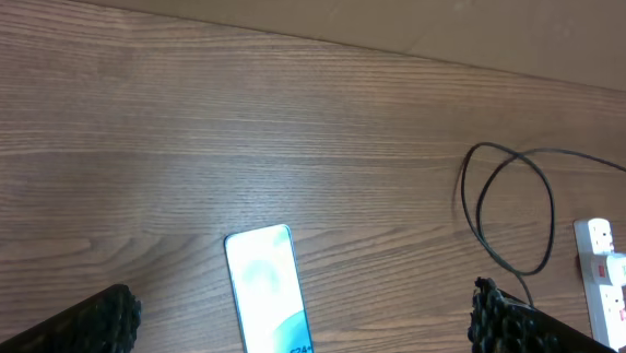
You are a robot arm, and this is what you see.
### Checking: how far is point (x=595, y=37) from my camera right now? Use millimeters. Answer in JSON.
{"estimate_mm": 529}

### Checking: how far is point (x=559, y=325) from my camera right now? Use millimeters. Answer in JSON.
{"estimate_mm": 70}

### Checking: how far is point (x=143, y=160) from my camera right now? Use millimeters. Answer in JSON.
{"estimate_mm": 380}

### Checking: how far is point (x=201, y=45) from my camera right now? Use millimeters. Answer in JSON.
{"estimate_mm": 424}

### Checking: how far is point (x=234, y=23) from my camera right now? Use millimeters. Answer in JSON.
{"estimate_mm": 437}

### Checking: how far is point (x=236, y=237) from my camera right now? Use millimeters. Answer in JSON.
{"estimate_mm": 394}

